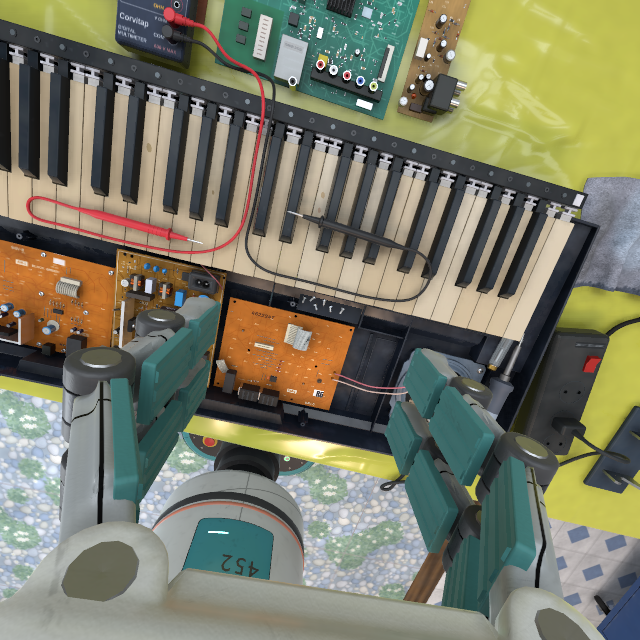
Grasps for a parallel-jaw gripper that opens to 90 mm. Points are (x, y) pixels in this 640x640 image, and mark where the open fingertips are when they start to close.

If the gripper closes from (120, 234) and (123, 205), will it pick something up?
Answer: Yes

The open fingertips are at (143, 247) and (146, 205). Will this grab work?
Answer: Yes

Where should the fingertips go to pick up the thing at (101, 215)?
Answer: [[117, 234], [119, 203]]

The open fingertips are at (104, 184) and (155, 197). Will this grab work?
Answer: No

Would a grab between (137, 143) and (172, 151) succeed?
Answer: No

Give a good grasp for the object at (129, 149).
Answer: [[116, 146], [151, 156]]

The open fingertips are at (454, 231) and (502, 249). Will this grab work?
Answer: No

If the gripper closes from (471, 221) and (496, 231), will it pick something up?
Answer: Yes

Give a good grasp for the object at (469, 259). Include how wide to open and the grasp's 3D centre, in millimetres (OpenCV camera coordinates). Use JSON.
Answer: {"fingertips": [[458, 255], [482, 266]], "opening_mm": 30, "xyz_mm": [163, -64, 378]}

